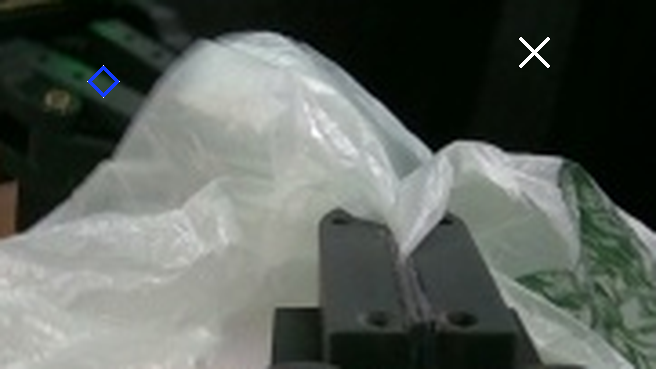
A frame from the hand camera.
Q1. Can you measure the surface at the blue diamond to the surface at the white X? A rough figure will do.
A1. approx 148 centimeters

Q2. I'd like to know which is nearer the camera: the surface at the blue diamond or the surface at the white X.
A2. The surface at the blue diamond.

